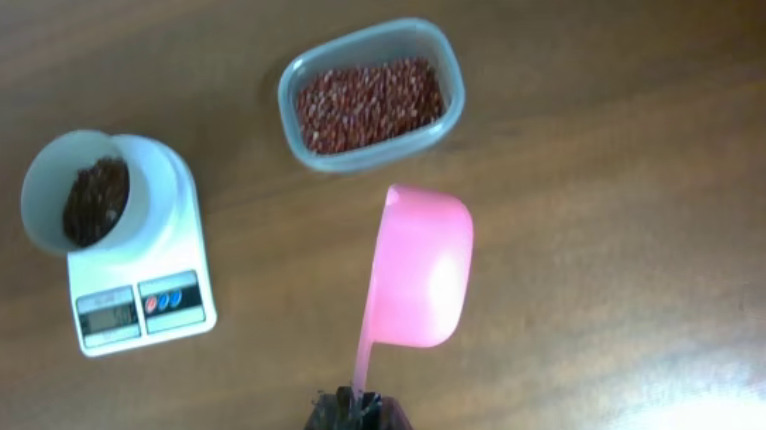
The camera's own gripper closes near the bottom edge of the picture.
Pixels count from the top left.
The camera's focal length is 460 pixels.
### would 0.2 metres of forward travel leave the gripper short of the bowl at column 409, row 37
Yes

### would 0.16 metres of forward travel leave the gripper short of the scale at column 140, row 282
Yes

### gripper to the scale: go left or go right?
From what I can see, left.

### To get my fingers lined up with the bowl at column 409, row 37, which way and how far do I move sideways (metres)?
From here, 0.036 metres right.

